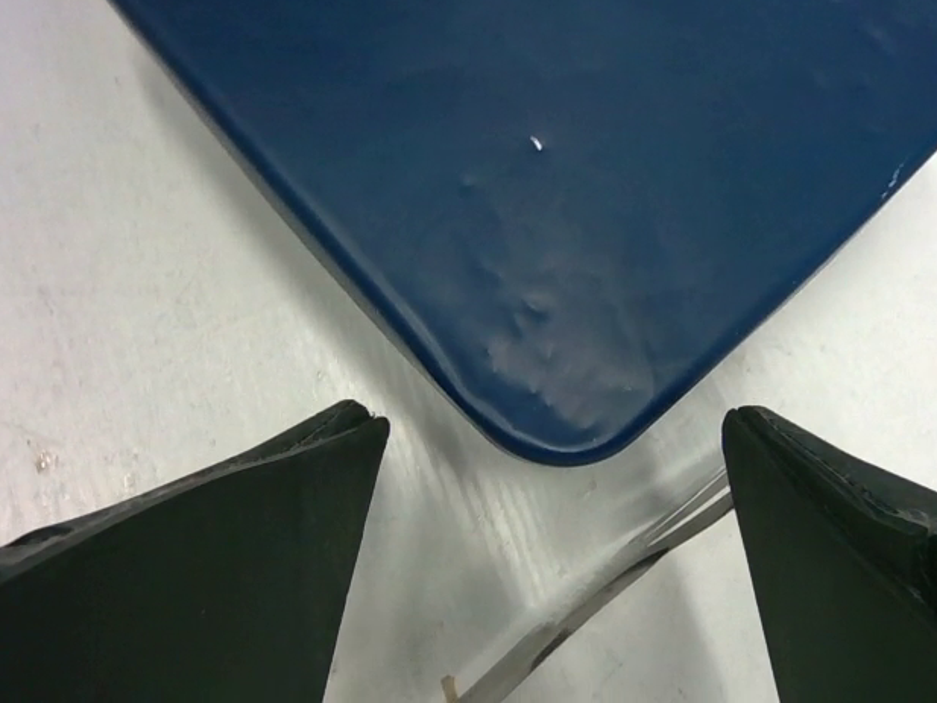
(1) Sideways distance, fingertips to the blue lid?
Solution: right 6 millimetres
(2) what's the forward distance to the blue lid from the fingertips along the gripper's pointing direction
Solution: roughly 47 millimetres
